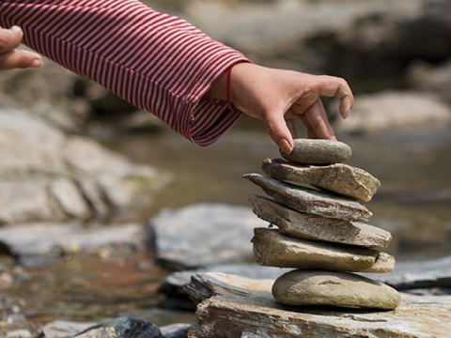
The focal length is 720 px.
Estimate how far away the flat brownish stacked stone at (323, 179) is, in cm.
221.9
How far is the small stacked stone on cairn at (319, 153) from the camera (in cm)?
218.2
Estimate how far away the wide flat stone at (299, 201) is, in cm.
220.9
